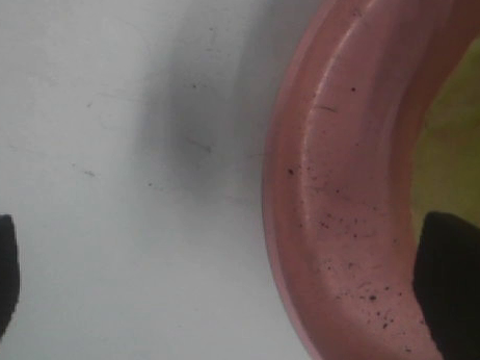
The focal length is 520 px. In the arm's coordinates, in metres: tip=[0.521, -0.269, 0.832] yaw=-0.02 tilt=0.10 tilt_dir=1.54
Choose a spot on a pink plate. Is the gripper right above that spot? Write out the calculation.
Pink plate: pixel (343, 199)
Where the gripper would land: (212, 148)
Offset right in the image ≈ 0.049 m
Offset up in the image ≈ -0.017 m
Image right, in the arm's axes = (cos(yaw), sin(yaw)) = (cos(-0.02), sin(-0.02)) = (1.000, -0.020)
Image up, in the arm's axes = (-sin(yaw), cos(yaw)) = (0.020, 1.000)
Move = offset right × image right + offset up × image up = 0.049 × (1.000, -0.020) + (-0.017) × (0.020, 1.000) = (0.049, -0.018) m
New position = tip + move = (0.521, -0.269) + (0.049, -0.018) = (0.570, -0.287) m
Distance to move = √(0.049² + (-0.018)²) = 0.052 m
Lined up (within 0.02 m)? 0.052 ≥ 0.02, so no
